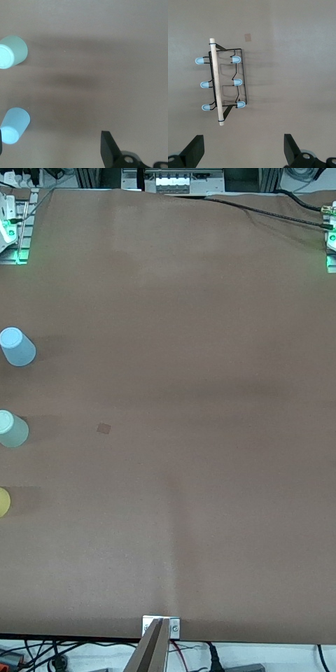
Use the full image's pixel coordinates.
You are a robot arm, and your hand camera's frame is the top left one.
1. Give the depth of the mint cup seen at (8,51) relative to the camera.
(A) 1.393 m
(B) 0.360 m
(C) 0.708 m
B
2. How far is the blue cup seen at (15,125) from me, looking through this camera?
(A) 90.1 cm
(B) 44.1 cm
B
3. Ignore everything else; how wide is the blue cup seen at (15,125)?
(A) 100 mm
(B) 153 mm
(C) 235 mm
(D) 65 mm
D
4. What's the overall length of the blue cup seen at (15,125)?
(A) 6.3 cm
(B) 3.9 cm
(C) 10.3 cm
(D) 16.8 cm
C
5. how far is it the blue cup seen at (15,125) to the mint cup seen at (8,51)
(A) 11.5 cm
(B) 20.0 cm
B
